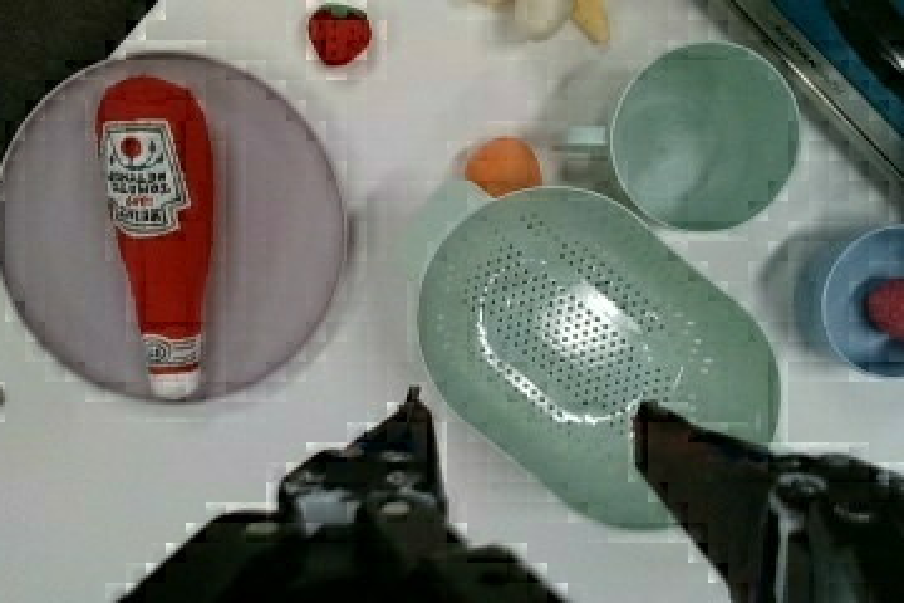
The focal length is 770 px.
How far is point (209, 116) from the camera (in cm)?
57.3
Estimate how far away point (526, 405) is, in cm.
54.6
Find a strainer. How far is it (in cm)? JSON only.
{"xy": [598, 340], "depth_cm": 54.7}
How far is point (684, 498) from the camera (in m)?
0.160
